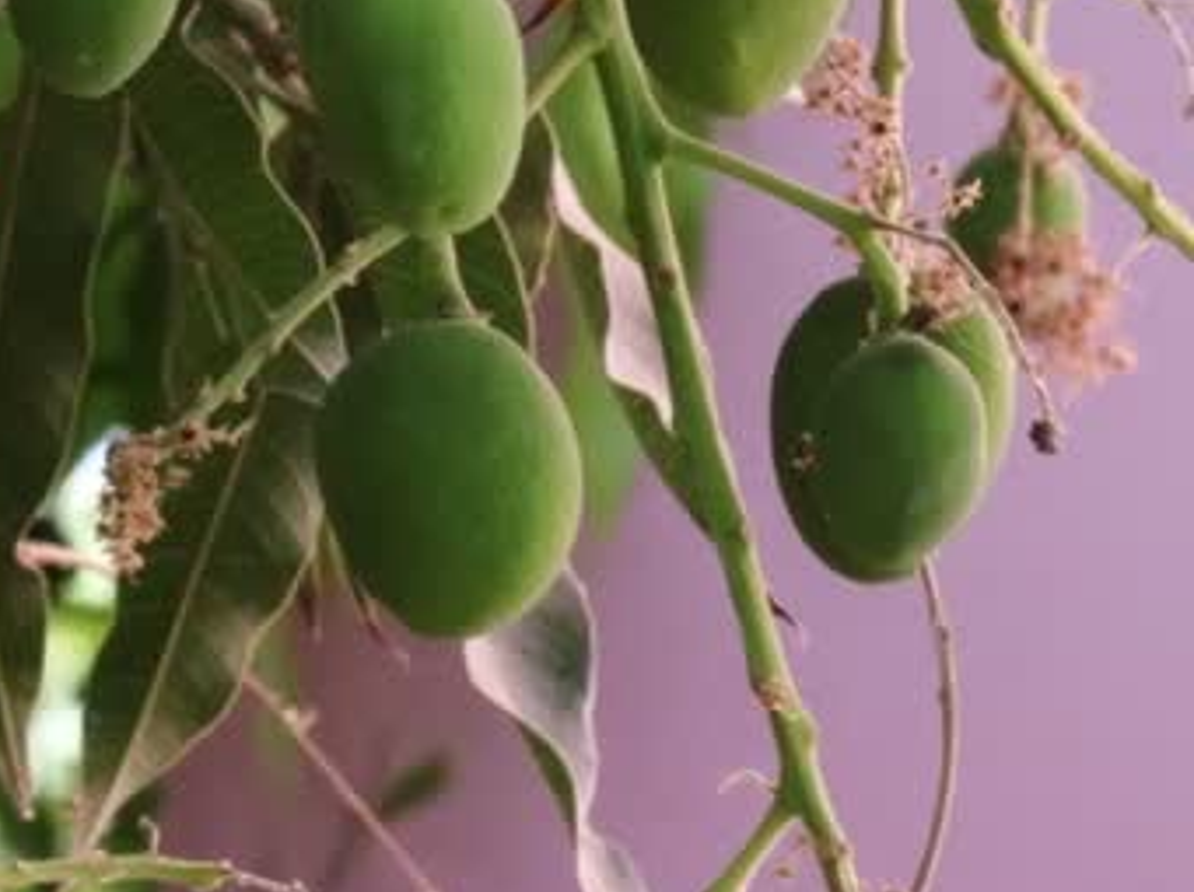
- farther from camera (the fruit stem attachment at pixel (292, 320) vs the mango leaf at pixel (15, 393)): the mango leaf
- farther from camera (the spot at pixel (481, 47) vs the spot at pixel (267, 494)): the spot at pixel (267, 494)
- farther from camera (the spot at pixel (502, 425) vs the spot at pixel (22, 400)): the spot at pixel (22, 400)
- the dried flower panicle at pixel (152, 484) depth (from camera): 102.4 cm
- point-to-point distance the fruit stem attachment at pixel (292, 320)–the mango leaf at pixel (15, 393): 20.5 cm
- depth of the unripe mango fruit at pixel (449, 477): 92.8 cm
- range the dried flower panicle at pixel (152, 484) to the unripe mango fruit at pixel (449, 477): 11.1 cm
